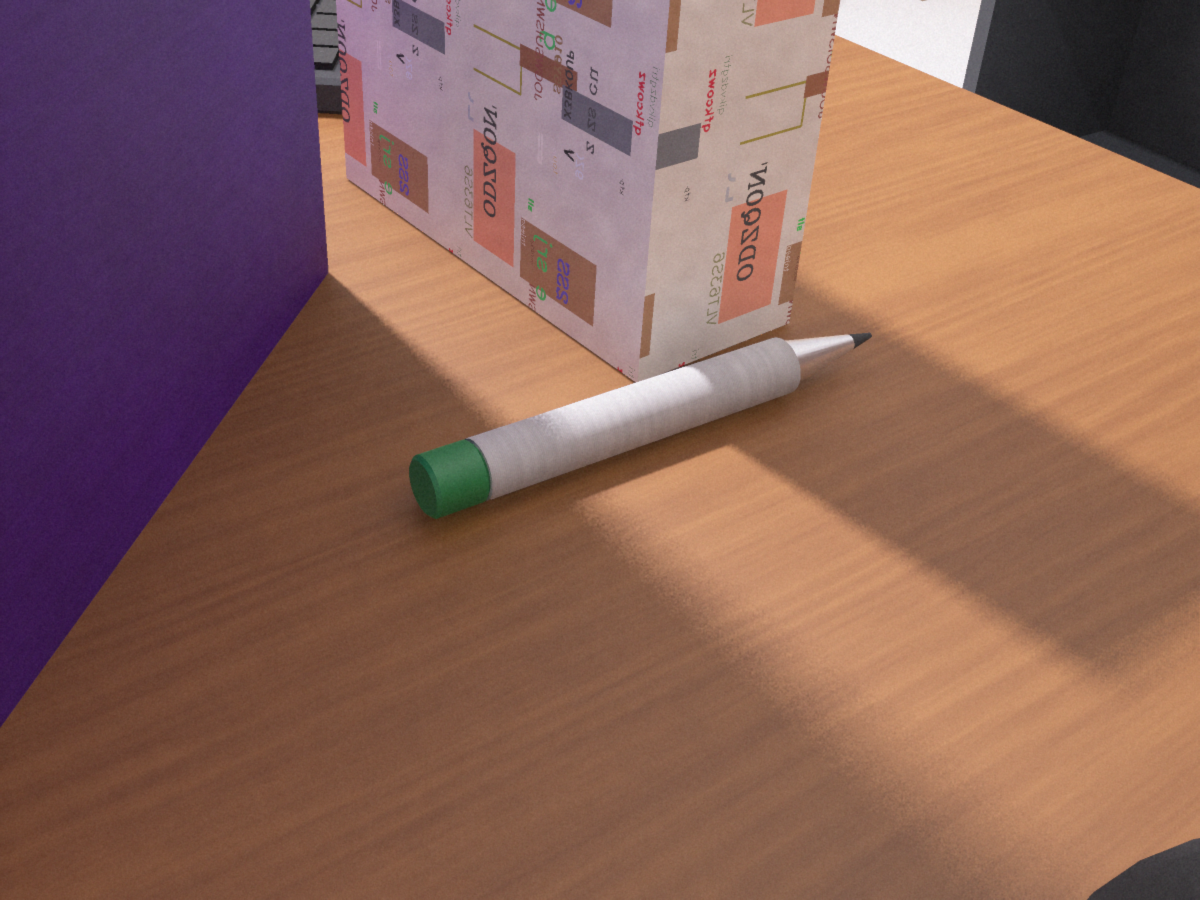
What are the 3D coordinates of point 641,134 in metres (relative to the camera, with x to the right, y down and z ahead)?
(0.010, -0.077, 0.330)

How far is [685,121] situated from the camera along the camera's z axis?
329 millimetres

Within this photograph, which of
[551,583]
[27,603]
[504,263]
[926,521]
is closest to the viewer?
[27,603]

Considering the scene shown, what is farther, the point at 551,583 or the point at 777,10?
the point at 777,10

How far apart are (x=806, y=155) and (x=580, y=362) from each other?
83 millimetres

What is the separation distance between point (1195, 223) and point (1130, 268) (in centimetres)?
5.1

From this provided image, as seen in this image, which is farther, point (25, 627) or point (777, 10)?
point (777, 10)

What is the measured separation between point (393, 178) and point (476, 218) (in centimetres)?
4.8

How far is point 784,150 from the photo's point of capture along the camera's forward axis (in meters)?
0.358

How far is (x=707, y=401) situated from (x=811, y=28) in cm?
9.8

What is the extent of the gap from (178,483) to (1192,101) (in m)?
1.376

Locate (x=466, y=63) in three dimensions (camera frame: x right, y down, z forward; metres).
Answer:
(-0.038, -0.109, 0.380)

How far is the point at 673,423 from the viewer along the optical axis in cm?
33.9

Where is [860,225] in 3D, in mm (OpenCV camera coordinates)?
(88, -76, 456)

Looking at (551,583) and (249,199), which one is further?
(249,199)

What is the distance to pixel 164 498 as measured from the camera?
0.316 m

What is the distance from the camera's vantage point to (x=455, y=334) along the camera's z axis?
15.11 inches

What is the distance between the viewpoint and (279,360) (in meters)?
0.368

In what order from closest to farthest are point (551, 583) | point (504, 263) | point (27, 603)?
point (27, 603) → point (551, 583) → point (504, 263)

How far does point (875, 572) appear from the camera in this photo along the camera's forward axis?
0.309m

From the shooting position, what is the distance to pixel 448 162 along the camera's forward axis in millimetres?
406

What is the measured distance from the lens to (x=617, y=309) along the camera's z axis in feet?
1.189

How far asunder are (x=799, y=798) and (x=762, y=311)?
170 mm
